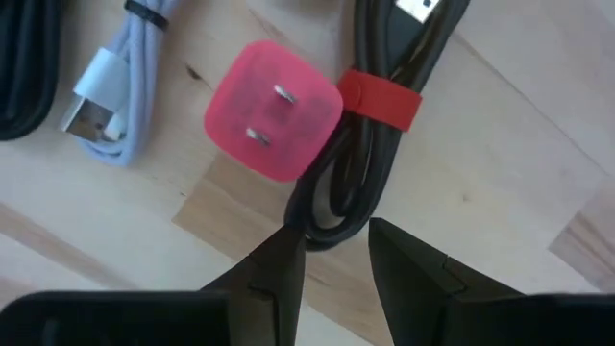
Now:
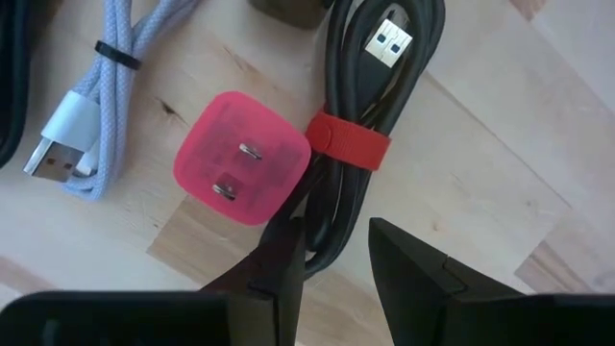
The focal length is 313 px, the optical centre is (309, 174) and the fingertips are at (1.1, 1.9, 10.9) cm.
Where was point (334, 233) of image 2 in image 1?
[363, 195]
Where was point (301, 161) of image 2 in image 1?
[332, 116]
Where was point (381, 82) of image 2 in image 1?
[412, 38]
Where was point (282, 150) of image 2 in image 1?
[313, 101]
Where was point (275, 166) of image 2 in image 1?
[306, 117]
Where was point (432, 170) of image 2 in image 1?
[463, 137]
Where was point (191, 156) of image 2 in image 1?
[223, 104]
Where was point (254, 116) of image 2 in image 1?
[285, 66]
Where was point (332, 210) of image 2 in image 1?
[362, 172]
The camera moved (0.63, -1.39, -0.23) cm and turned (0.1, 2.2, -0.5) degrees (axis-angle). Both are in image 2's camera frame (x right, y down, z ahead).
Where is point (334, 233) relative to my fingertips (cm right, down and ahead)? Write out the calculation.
Match in image 1: (363, 195)
Lens distortion: small
Without the rotation = (363, 195) rotated by (-0.1, -2.2, 0.5) degrees = (351, 196)
Disparity in y = 196 − 233 = -37 px
Pixels from centre = 196 − 174 = 22 px
Depth = (focal length × move down − pixels from centre × move ahead) / disparity = (313 × (-1.39) − 22 × (-0.23)) / (-37) = (-435.07 − (-5.06)) / (-37) = -430.01 / (-37) = 11.6 cm
Right of the camera = (x − centre x) × depth / focal length = (334 − 309) × 11.6 / 313 = 0.9 cm
Down from the camera = (y − centre y) × depth / focal length = (233 − 174) × 11.6 / 313 = 2.2 cm
From the fingertips = (right, down, depth) − fingertips = (0.9, 2.2, 11.6) − (1.1, 1.9, 10.9) = (-0.2, 0.3, 0.7) cm
Would the fingertips close on that exact spot? maybe
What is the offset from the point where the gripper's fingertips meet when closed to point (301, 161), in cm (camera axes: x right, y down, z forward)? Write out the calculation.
Match in image 1: (332, 116)
Lens distortion: small
Without the rotation = (332, 116) rotated by (-0.1, -2.2, 0.5) degrees = (320, 117)
Disparity in y = 117 − 161 = -44 px
Pixels from centre = 117 − 174 = -57 px
Depth = (focal length × move down − pixels from centre × move ahead) / disparity = (313 × (-1.39) − (-57) × (-0.23)) / (-44) = (-435.07 − 13.11) / (-44) = -448.18 / (-44) = 10.2 cm
Right of the camera = (x − centre x) × depth / focal length = (301 − 309) × 10.2 / 313 = -0.3 cm
Down from the camera = (y − centre y) × depth / focal length = (161 − 174) × 10.2 / 313 = -0.4 cm
From the fingertips = (right, down, depth) − fingertips = (-0.3, -0.4, 10.2) − (1.1, 1.9, 10.9) = (-1.4, -2.3, -0.7) cm
Would the fingertips close on that exact spot? no
